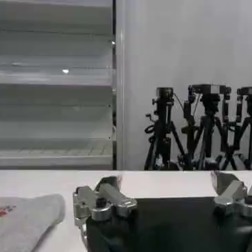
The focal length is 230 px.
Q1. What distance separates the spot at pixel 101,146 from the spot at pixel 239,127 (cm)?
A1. The distance of the spot at pixel 101,146 from the spot at pixel 239,127 is about 84 centimetres.

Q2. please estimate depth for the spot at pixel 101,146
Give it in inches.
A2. In this image, the depth of the spot at pixel 101,146 is roughly 51 inches.

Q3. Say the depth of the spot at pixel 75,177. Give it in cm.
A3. The distance from the camera to the spot at pixel 75,177 is 67 centimetres.

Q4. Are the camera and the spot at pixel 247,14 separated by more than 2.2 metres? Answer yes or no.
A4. No.

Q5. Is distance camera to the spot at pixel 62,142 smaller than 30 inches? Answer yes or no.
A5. No.

